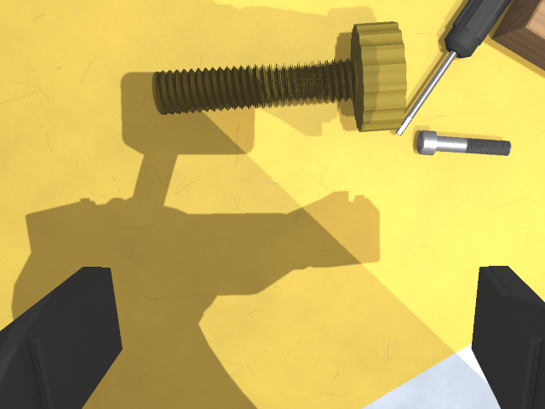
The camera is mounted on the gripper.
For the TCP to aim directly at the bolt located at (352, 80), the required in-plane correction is 2.0 cm right and 5.0 cm up.
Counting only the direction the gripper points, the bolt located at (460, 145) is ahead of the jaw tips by 13.5 cm.
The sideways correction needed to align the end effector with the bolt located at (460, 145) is 7.5 cm right.
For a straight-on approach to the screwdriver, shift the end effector 7.2 cm right and 6.6 cm up.
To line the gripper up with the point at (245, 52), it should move 3.2 cm left and 6.1 cm up.
